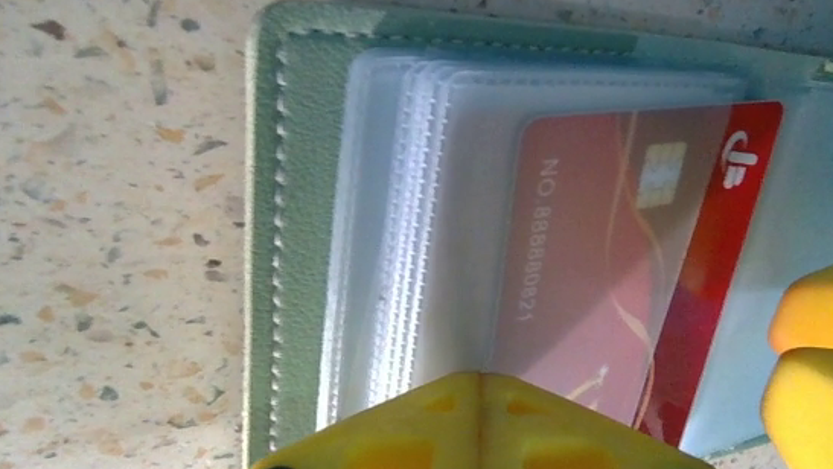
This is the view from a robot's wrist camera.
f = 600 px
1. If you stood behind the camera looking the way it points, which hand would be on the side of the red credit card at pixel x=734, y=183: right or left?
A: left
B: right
B
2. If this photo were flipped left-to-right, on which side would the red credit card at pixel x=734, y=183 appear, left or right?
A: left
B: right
A
